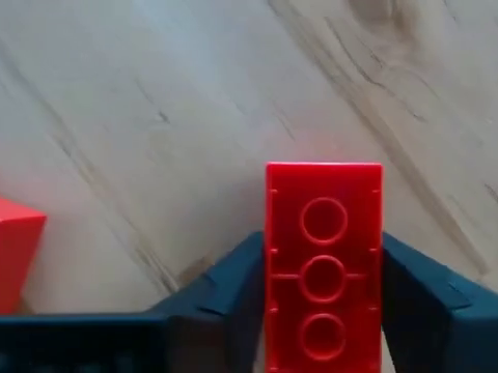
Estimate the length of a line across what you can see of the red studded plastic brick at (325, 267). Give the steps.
Real size ≈ 3.0 cm
Edge pixels: (267, 267), (380, 267)
Apparent size = 380 - 267 = 113 px
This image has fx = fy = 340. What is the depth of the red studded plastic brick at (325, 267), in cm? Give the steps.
Distance = focal length × real size / apparent size = 340 × 3.0 / 113 = 9.0 cm
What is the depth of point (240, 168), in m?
0.11
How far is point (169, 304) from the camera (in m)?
0.06
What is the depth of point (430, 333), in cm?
6.7
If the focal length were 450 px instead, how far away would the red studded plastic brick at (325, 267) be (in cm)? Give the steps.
Distance = focal length × real size / apparent size = 450 × 3.0 / 113 = 11.9 cm
